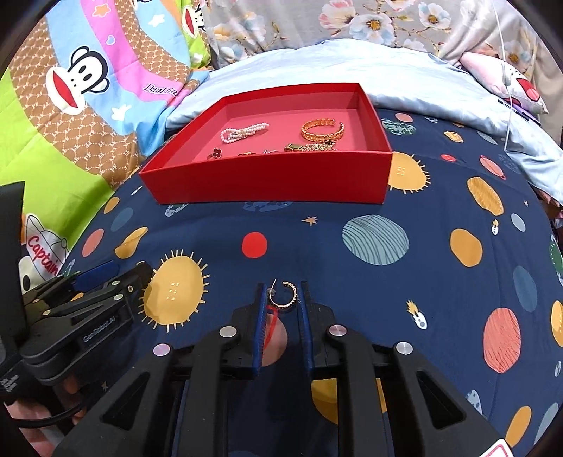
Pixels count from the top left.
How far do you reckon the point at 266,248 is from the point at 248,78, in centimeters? 52.2
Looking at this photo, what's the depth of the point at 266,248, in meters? 0.160
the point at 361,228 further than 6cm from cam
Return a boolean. true
